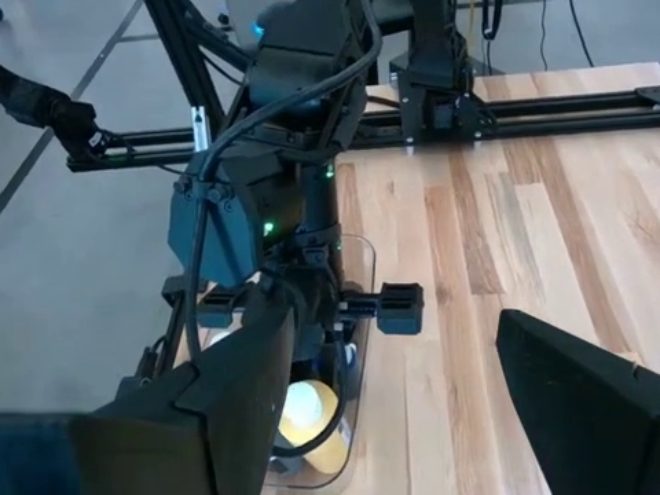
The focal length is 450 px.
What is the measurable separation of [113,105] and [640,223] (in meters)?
2.554

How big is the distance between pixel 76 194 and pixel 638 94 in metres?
2.126

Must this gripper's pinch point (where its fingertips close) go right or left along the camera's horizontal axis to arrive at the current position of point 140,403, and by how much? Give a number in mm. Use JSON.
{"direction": "left", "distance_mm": 43}

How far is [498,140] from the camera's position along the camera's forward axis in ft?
2.317

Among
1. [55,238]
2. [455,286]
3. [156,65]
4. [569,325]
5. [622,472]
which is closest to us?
[622,472]

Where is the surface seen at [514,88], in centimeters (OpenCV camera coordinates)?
(32.9, -28.3, 77.5)

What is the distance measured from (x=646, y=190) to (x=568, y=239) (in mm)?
153

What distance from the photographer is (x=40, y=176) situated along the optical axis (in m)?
2.173

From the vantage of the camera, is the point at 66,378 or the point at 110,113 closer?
the point at 66,378

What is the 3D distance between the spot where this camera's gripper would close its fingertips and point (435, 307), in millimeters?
450

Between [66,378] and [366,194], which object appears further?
[66,378]

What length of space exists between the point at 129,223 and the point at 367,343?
5.371ft

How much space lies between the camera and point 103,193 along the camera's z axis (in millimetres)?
2034

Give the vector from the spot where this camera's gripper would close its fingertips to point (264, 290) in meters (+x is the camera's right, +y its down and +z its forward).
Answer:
(-0.061, 0.011, 0.203)

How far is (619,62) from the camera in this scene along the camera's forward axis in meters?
2.215

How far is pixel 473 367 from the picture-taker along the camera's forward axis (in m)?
0.487

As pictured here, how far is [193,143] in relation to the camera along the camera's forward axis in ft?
2.597

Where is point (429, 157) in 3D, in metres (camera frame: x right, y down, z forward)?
(0.159, -0.143, 0.704)

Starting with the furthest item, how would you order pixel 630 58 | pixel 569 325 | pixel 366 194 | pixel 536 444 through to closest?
1. pixel 630 58
2. pixel 366 194
3. pixel 569 325
4. pixel 536 444

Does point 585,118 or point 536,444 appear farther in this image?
point 585,118

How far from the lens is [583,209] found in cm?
59.8

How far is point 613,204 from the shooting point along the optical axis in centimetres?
59.5

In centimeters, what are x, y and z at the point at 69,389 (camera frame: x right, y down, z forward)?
(-83.3, 45.6, 146.6)

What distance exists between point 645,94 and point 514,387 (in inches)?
31.90

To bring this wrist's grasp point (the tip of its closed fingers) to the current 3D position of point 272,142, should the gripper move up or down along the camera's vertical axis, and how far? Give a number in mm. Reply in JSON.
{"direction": "up", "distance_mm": 84}

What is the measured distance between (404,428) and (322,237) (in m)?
0.251

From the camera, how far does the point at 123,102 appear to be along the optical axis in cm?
245.4
